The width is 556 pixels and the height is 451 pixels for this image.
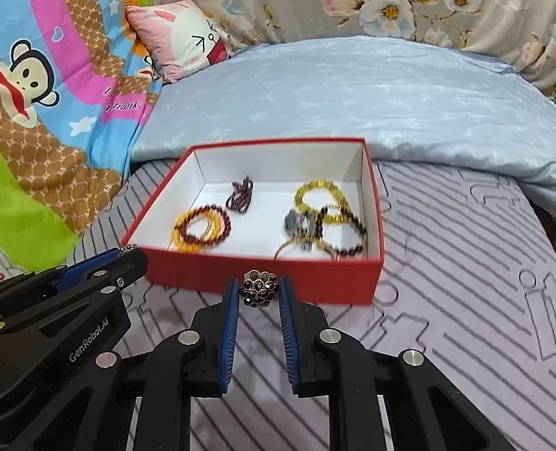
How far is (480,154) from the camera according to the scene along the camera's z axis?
1.030 ft

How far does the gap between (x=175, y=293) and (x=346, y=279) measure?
16.8 centimetres

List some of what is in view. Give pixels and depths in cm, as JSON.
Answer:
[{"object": "matching dark cluster ornament", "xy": [258, 289], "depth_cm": 12.0}]

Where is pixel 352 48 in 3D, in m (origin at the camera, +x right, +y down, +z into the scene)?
(0.274, -0.619, 0.785)

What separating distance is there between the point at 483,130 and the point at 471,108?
112 mm

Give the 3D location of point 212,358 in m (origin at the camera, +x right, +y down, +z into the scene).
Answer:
(-0.019, 0.040, 0.072)

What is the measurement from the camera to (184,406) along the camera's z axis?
54 mm

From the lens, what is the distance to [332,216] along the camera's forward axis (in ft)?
0.968

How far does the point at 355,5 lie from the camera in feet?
2.426

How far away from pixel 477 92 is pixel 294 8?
2.389ft

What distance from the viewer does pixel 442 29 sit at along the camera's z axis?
70.4 centimetres

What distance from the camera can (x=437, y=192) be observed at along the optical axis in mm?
307

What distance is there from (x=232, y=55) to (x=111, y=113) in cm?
67.3

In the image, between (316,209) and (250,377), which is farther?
(316,209)

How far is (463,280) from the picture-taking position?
0.217 metres

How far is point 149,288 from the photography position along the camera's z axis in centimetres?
26.3

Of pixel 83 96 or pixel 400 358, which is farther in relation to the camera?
pixel 83 96

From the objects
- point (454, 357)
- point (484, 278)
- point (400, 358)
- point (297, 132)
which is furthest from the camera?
point (297, 132)
